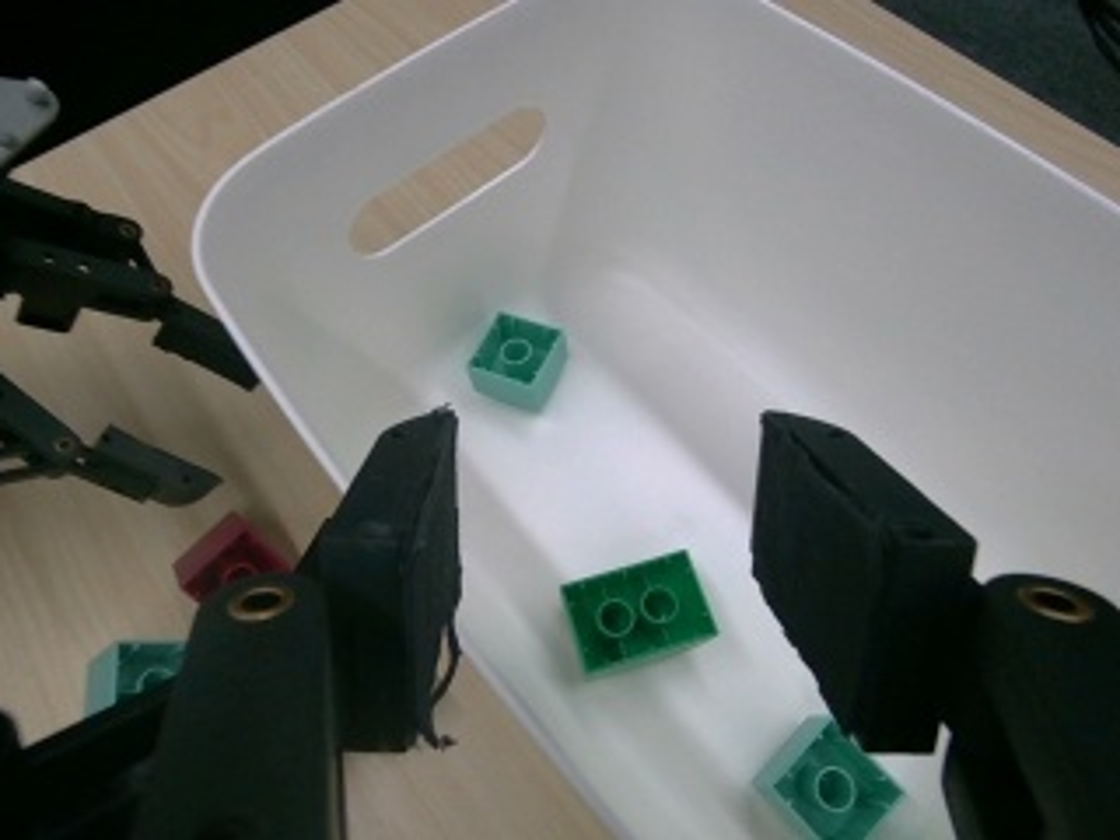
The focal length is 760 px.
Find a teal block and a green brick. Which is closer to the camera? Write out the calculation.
Teal block: pixel (824, 782), depth ~ 24.5 cm
Green brick: pixel (519, 358), depth ~ 32.7 cm
Depths: 24.5 < 32.7
Closer to the camera: teal block
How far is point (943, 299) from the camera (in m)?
0.240
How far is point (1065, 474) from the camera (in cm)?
23.6
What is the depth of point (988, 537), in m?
0.277
